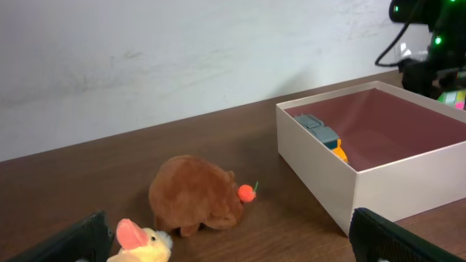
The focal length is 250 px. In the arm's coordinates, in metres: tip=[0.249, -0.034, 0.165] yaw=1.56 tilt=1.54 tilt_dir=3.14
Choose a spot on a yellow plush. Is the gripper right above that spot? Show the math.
Yellow plush: at (143, 256)
Spot straight below the gripper: below the image
Offset right in the image ~ -0.103 m
Offset up in the image ~ 0.088 m
Image right, in the arm's axes = (cos(yaw), sin(yaw)) = (cos(1.56), sin(1.56)) = (0.011, 1.000)
Image up, in the arm's axes = (-sin(yaw), cos(yaw)) = (-1.000, 0.011)
Move = offset right * image right + offset up * image up = -0.103 * (0.011, 1.000) + 0.088 * (-1.000, 0.011) = (-0.089, -0.102) m
Target = tip + move = (0.249, -0.034) + (-0.089, -0.102) = (0.160, -0.136) m
Length of the move = sqrt((-0.089)**2 + (-0.102)**2) = 0.135 m
Lined up (within 0.02 m)? 0.135 >= 0.02, so no
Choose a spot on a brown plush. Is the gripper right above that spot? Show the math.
Brown plush: at (193, 188)
Spot straight below the gripper: below the image
Offset right in the image ~ -0.059 m
Offset up in the image ~ 0.152 m
Image right, in the arm's axes = (cos(yaw), sin(yaw)) = (cos(1.56), sin(1.56)) = (0.011, 1.000)
Image up, in the arm's axes = (-sin(yaw), cos(yaw)) = (-1.000, 0.011)
Move = offset right * image right + offset up * image up = -0.059 * (0.011, 1.000) + 0.152 * (-1.000, 0.011) = (-0.153, -0.057) m
Target = tip + move = (0.249, -0.034) + (-0.153, -0.057) = (0.096, -0.091) m
Length of the move = sqrt((-0.153)**2 + (-0.057)**2) = 0.163 m
Lined up (within 0.02 m)? 0.163 >= 0.02, so no
